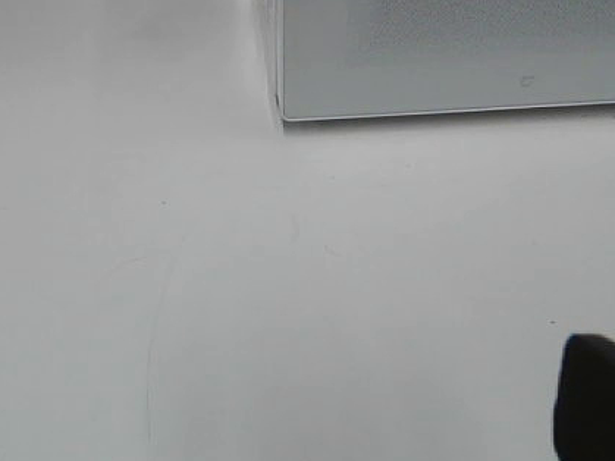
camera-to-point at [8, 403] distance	387 mm
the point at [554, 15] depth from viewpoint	488 mm
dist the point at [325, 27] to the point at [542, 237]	194 mm
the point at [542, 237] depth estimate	474 mm
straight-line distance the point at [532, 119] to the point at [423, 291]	185 mm
